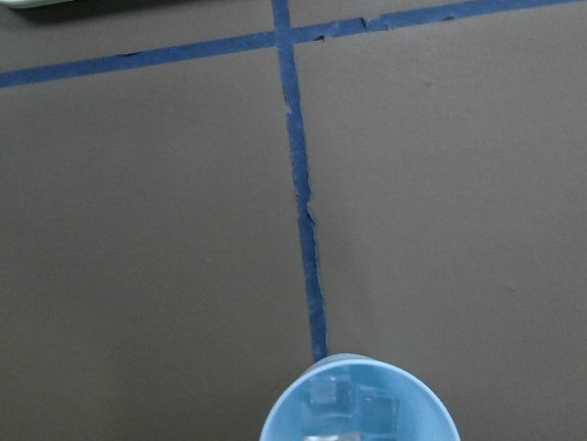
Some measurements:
[request] the depth at the point at [280, 257] (m)?
[reply] 0.269
[request] Along the viewing direction, how far away is the point at [301, 72] (m)?
[reply] 0.281
[request] Depth estimate for the point at [106, 131], please. (Unit: m)
[reply] 0.285
[request] I want to know how far the point at [204, 328] is from the camera. (Unit: m)
[reply] 0.267
[request] Say the depth of the point at [63, 276]. (Unit: m)
[reply] 0.276
[request] How far does the point at [19, 373] lie from the point of view of this shot (m)?
[reply] 0.271
[request] Please estimate how far the point at [19, 373] lies from the point at [139, 354]. (Unit: m)
[reply] 0.072
